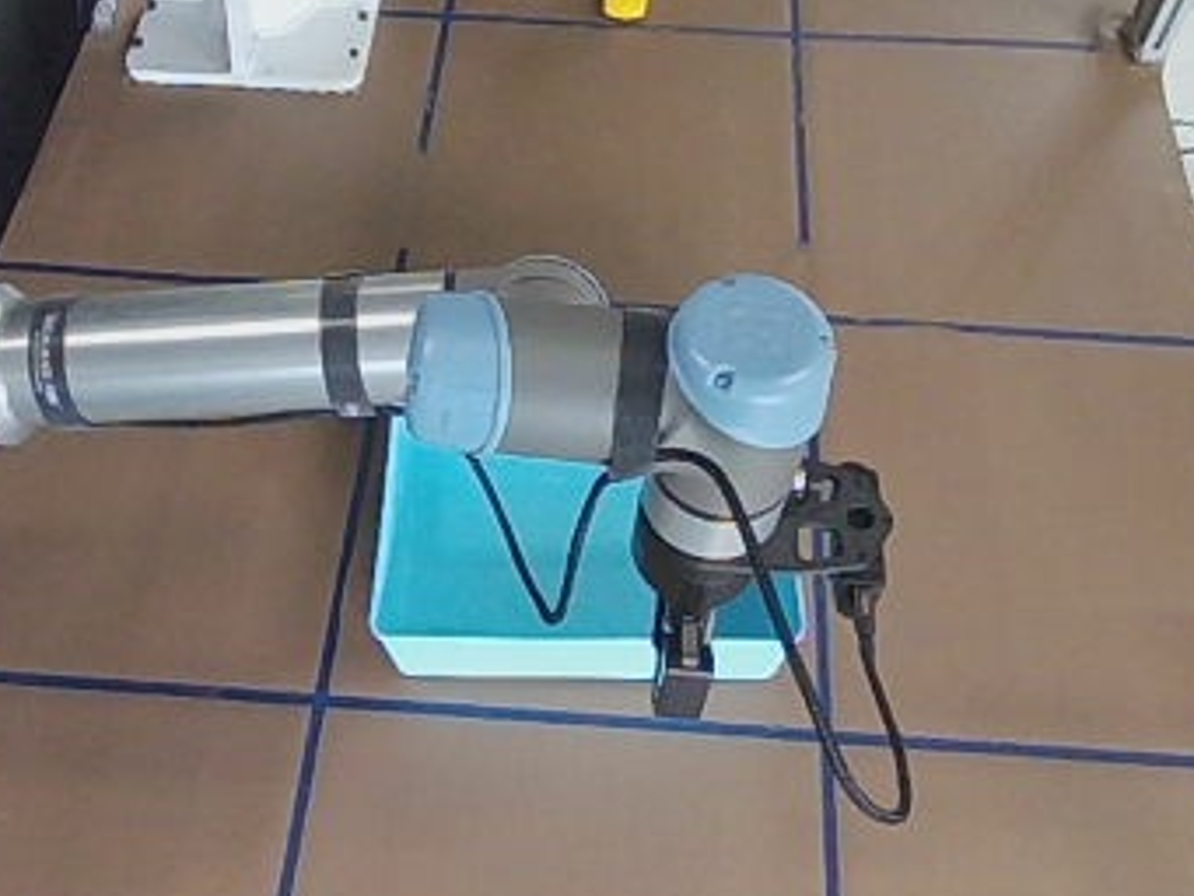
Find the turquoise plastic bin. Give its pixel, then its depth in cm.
(488, 568), 107.3 cm
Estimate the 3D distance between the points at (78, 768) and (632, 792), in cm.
42.5
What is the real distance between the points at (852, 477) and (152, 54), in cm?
101.8
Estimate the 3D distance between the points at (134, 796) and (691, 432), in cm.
63.0
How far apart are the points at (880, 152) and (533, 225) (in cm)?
37.9
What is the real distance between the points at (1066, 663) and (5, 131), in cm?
125.1
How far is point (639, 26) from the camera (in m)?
1.468
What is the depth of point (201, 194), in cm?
132.8
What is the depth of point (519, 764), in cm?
99.5
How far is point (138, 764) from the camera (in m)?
0.995
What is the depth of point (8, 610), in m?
1.069
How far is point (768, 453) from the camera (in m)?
0.589
